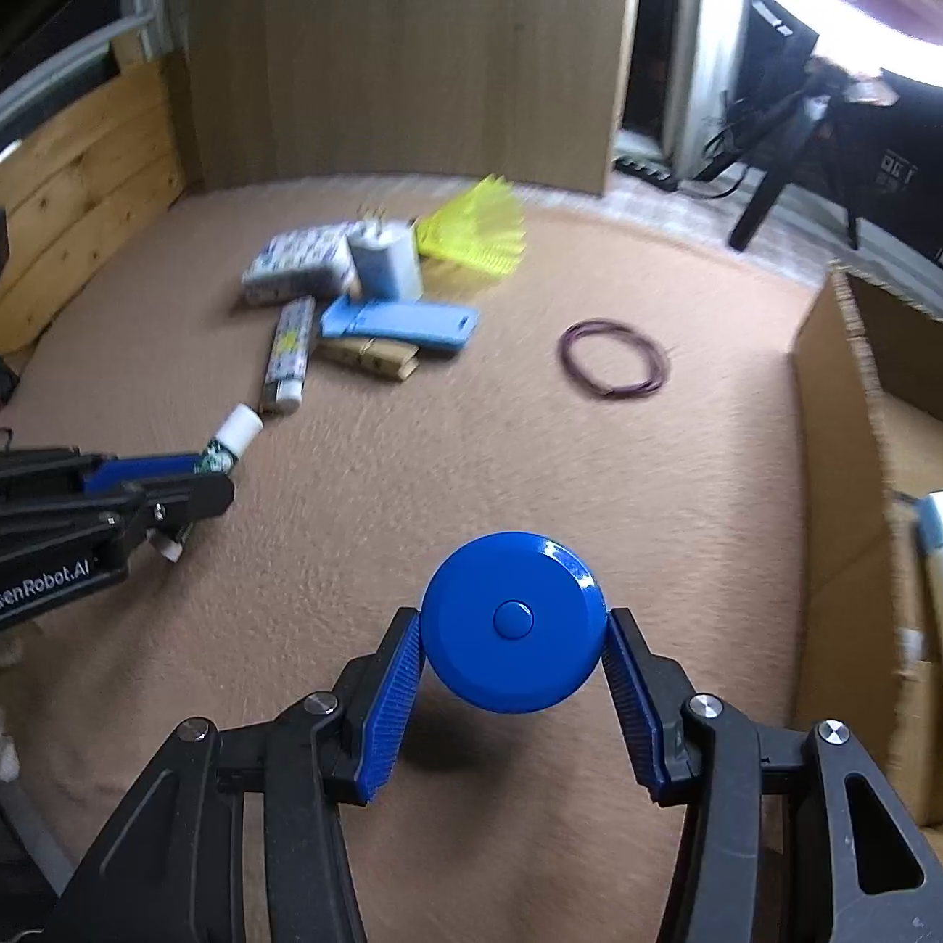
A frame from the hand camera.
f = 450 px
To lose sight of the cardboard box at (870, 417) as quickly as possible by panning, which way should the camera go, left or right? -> Left.
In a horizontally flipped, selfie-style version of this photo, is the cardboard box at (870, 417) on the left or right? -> Left.
